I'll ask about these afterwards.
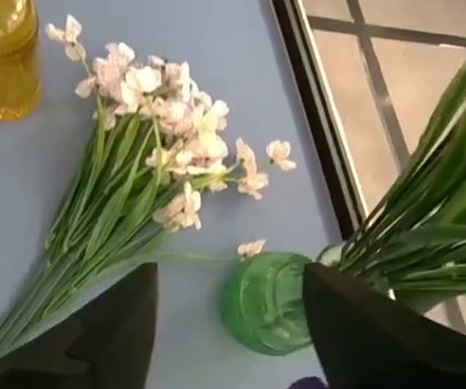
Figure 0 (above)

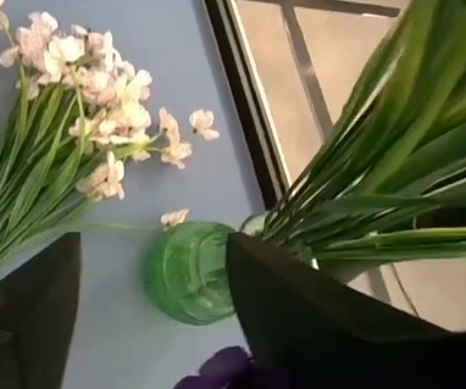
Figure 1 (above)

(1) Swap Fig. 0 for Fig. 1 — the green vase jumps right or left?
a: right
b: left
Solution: b: left
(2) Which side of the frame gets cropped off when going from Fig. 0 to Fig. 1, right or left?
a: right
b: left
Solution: b: left
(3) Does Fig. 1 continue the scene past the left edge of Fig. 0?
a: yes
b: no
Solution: b: no
